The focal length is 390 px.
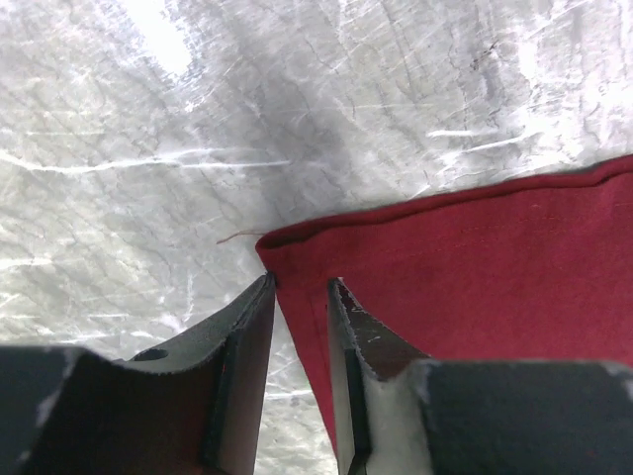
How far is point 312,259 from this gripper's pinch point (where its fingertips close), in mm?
12

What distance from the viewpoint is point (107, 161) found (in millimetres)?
127

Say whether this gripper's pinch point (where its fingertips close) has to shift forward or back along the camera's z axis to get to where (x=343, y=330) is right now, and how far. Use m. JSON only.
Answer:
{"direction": "back", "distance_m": 0.056}

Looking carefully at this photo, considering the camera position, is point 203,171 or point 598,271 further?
point 598,271

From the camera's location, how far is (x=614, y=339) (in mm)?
200

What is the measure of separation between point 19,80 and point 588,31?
171 millimetres

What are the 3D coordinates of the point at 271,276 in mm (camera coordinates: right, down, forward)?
(-16, 14, 145)

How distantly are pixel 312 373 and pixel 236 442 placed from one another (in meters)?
0.111

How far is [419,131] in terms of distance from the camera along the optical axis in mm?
130

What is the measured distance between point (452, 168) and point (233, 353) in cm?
10.2

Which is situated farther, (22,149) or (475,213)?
(475,213)

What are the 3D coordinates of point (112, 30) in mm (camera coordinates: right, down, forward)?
(-56, -58, 106)

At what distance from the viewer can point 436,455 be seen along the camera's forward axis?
29 mm

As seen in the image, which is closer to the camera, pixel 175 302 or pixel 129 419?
pixel 129 419

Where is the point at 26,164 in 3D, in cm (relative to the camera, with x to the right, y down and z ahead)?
(-9.4, -2.5, 12.5)

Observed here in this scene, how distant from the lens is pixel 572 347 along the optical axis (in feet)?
0.657

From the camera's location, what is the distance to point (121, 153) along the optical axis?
12.6 cm

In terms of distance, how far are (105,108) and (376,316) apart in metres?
0.131

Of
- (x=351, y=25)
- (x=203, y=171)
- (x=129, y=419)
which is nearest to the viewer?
(x=129, y=419)

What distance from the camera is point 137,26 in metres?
0.107

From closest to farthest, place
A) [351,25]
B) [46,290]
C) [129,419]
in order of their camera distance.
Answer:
[129,419] < [351,25] < [46,290]

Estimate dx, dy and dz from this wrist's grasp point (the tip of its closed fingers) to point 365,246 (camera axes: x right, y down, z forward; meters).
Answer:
(0.025, -0.015, 0.001)

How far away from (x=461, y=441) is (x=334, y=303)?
0.086m

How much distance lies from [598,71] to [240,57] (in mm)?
115

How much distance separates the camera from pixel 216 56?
0.113 meters

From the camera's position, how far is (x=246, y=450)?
96 mm

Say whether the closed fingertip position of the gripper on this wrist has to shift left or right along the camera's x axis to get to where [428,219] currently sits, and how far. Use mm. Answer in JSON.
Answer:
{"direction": "right", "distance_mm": 49}
